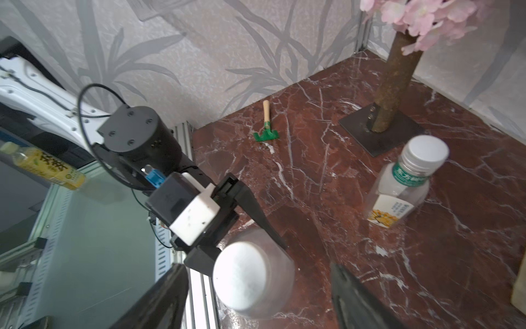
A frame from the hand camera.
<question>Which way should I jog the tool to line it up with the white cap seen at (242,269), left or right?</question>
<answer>Left for the white cap seen at (242,269).</answer>
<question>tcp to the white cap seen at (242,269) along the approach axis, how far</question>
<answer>Estimated 0.020m.</answer>
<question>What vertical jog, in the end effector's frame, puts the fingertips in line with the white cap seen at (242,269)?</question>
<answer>It's 0.026m down in the gripper's frame.</answer>
